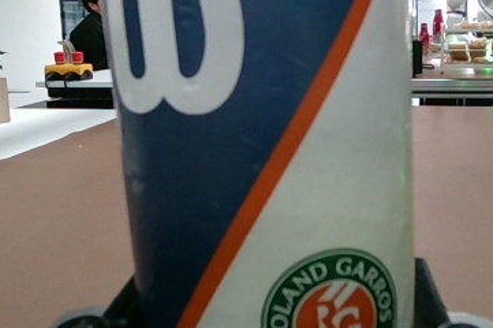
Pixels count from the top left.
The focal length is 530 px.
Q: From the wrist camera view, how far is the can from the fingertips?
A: 3.5 in.
